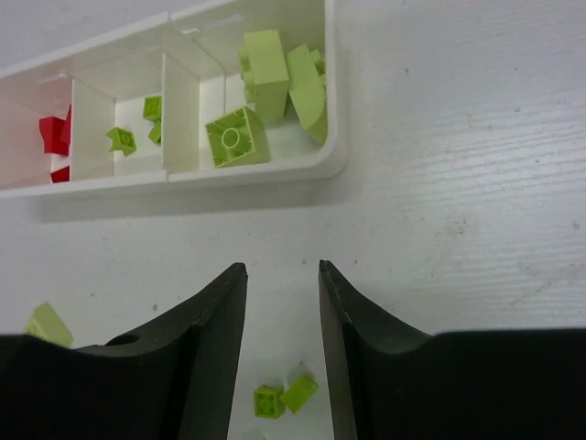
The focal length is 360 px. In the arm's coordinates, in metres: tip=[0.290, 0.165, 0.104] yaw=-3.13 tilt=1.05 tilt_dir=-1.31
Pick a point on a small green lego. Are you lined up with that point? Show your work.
Small green lego: pixel (46, 325)
Spot straight below the gripper: (340, 268)
Gap right in the image ≈ -0.258 m
Gap up in the image ≈ -0.046 m
Image right, in the arm's axes = (cos(yaw), sin(yaw)) = (cos(-3.13), sin(-3.13)) = (-1.000, -0.012)
Image up, in the arm's axes = (-sin(yaw), cos(yaw)) = (0.012, -1.000)
Move = gap right × image right + gap up × image up = -0.258 × (-1.000, -0.012) + (-0.046) × (0.012, -1.000) = (0.257, 0.049) m
Target = tip + move = (0.290, 0.165) + (0.257, 0.049) = (0.547, 0.214) m
Length of the move = √(0.257² + 0.049²) = 0.262 m
Lined up (within 0.02 m)? 0.262 ≥ 0.02, so no
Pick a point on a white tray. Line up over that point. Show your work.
White tray: pixel (176, 55)
Spot straight below the gripper: (340, 268)
Gap right in the image ≈ -0.094 m
Gap up in the image ≈ 0.140 m
Image right, in the arm's axes = (cos(yaw), sin(yaw)) = (cos(-3.13), sin(-3.13)) = (-1.000, -0.012)
Image up, in the arm's axes = (-sin(yaw), cos(yaw)) = (0.012, -1.000)
Move = gap right × image right + gap up × image up = -0.094 × (-1.000, -0.012) + 0.140 × (0.012, -1.000) = (0.096, -0.139) m
Target = tip + move = (0.290, 0.165) + (0.096, -0.139) = (0.386, 0.026) m
Length of the move = √(0.096² + (-0.139)²) = 0.169 m
Already lined up (within 0.02 m)? 0.169 ≥ 0.02, so no
